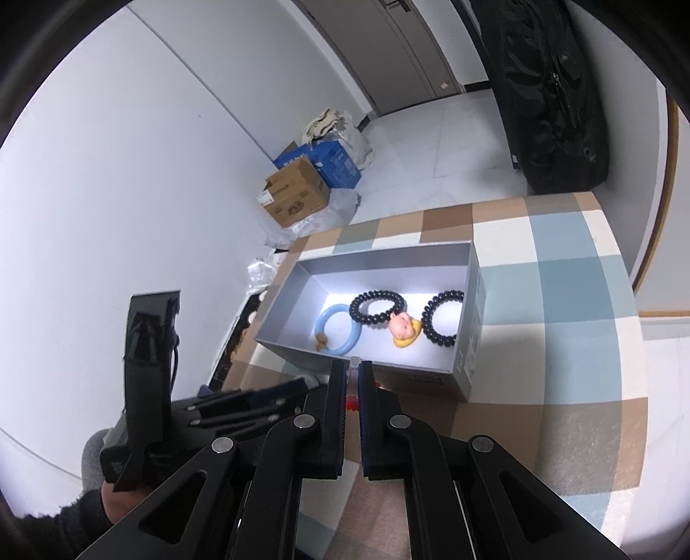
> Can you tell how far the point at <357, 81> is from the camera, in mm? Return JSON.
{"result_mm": 1807}
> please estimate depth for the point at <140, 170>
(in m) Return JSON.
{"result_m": 0.698}
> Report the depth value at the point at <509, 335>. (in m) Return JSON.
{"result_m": 0.177}
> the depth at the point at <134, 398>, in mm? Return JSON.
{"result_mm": 97}
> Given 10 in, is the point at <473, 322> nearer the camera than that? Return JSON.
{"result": true}
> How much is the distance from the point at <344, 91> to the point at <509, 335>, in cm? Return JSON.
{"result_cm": 249.5}
